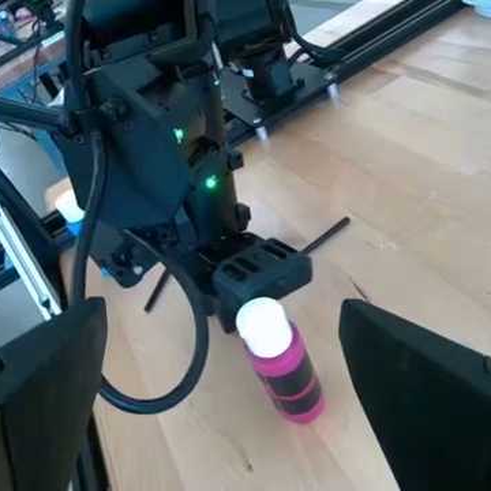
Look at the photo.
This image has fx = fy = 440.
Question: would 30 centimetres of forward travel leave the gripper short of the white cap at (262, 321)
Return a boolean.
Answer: False

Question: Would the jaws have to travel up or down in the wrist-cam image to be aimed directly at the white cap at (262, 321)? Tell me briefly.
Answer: Down, in the image.

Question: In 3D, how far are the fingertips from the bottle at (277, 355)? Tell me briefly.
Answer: Estimated at 14.9 centimetres.

